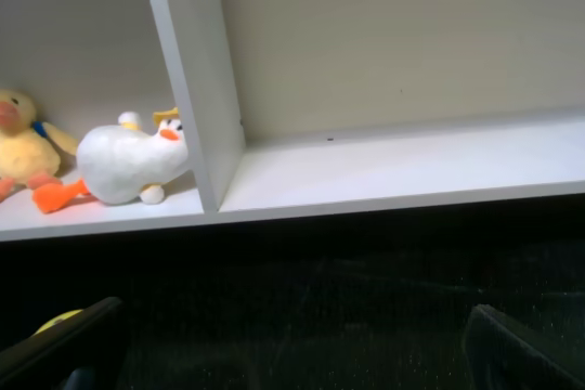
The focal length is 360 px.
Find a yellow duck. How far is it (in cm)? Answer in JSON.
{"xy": [25, 160], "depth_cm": 39.9}
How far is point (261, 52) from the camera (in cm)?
42.0
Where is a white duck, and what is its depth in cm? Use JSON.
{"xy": [131, 161], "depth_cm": 31.8}
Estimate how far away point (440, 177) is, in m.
0.325
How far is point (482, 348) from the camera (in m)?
0.089
